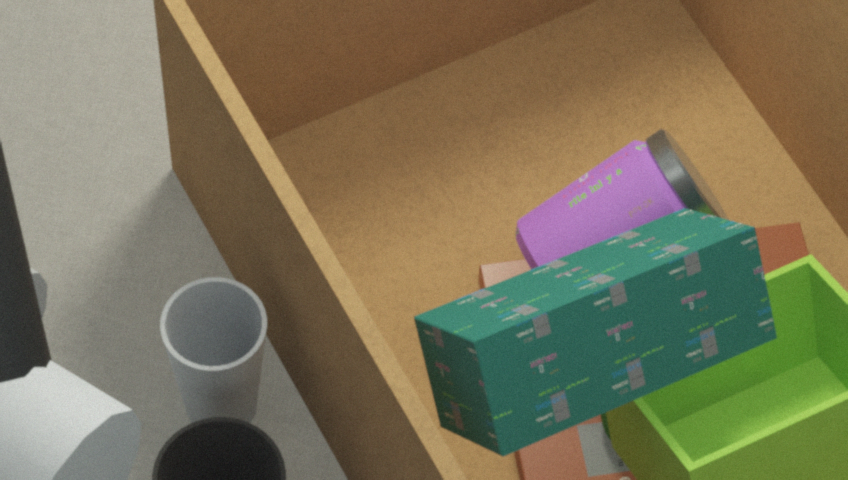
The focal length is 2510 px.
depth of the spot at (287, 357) 5.4 feet.
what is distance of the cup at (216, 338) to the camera 5.3 feet.
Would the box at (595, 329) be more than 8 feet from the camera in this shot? No.
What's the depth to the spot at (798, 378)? 5.2 feet.
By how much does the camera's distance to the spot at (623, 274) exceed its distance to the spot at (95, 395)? 0.9 feet.
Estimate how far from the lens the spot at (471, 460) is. 5.4 feet.
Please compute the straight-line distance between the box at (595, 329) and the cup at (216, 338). 1.0 feet.
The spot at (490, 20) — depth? 5.8 feet.
